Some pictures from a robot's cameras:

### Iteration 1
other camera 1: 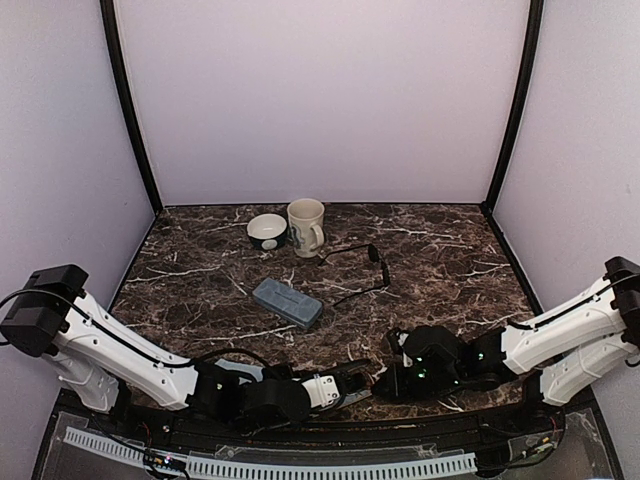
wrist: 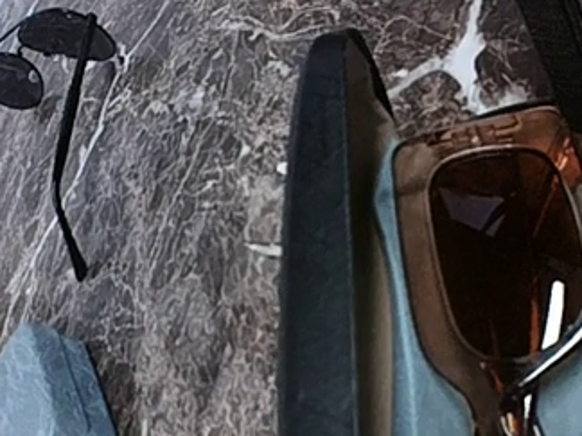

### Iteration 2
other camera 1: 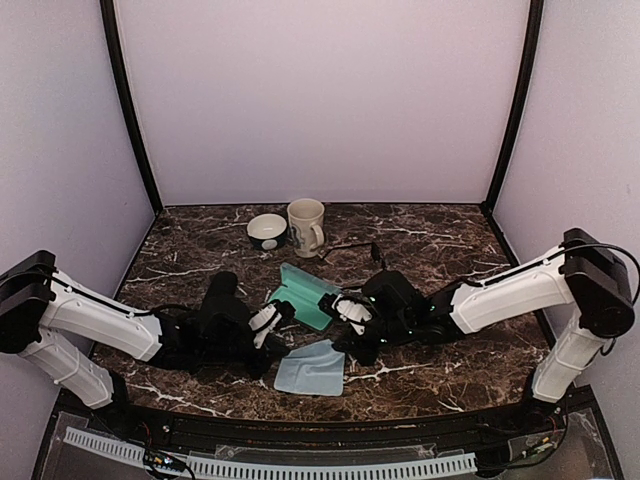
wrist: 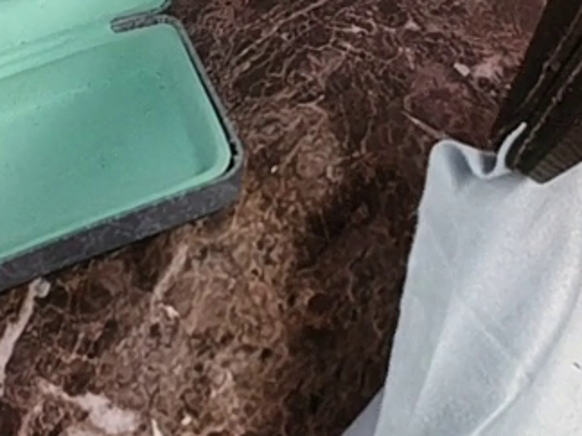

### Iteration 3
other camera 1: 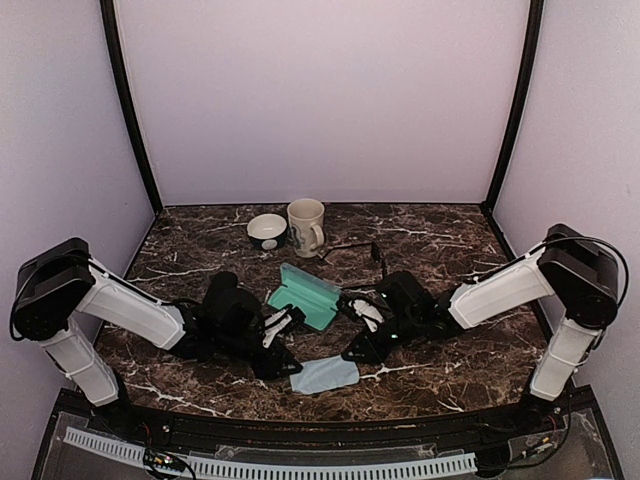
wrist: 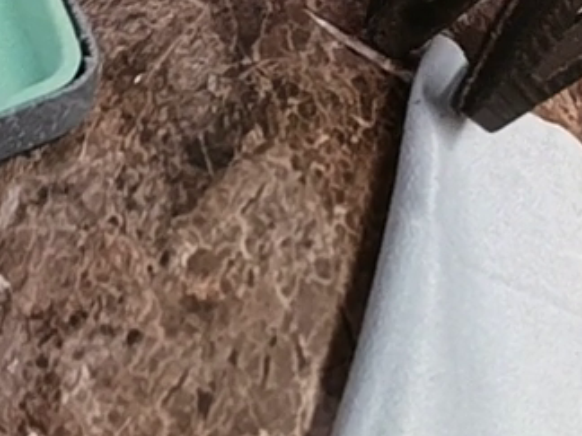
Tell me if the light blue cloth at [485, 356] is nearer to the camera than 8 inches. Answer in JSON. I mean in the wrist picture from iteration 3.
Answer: {"answer": true}
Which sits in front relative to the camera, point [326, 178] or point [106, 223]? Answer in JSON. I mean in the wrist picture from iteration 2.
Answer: {"answer": "point [106, 223]"}
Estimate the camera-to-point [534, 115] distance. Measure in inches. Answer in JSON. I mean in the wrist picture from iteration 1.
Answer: {"answer_in": 5.2}
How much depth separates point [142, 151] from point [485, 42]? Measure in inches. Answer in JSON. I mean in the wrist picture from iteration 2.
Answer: {"answer_in": 1.4}
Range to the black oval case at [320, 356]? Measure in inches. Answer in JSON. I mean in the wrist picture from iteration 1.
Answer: {"answer_in": 3.2}
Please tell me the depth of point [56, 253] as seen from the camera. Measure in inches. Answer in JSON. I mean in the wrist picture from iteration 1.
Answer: {"answer_in": 12.5}
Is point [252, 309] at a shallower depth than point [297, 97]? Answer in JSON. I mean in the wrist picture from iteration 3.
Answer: {"answer": true}
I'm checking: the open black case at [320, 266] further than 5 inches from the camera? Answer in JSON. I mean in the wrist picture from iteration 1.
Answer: {"answer": false}
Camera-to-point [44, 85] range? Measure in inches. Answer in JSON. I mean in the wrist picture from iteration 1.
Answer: {"answer_in": 15.7}
